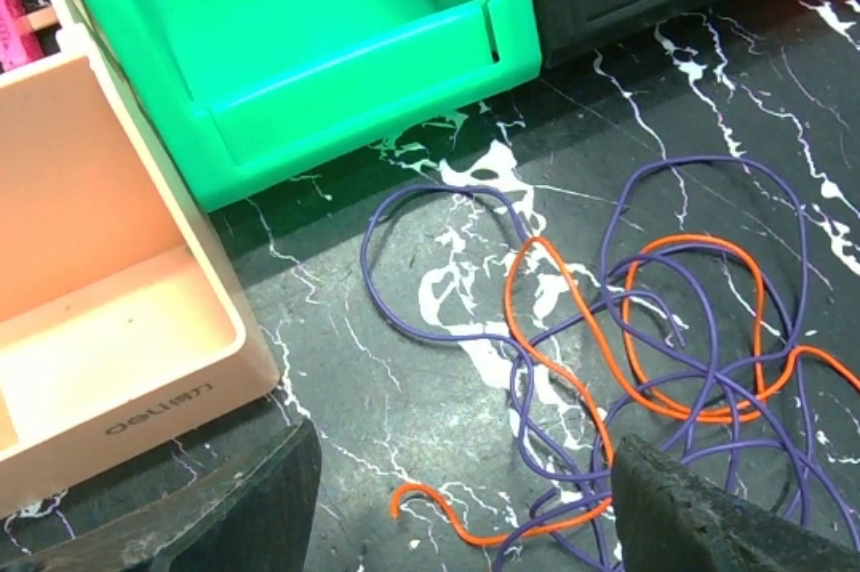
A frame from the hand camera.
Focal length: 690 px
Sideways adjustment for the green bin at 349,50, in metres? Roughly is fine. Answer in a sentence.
For the fingers to line up with the green bin at 349,50, the hand should shift 0.03 metres to the left.
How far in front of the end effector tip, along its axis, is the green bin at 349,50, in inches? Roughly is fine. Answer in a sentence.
The fingertips would draw even with the green bin at 349,50 after a forward move of 5 inches.
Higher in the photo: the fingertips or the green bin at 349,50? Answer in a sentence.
The green bin at 349,50 is higher in the photo.
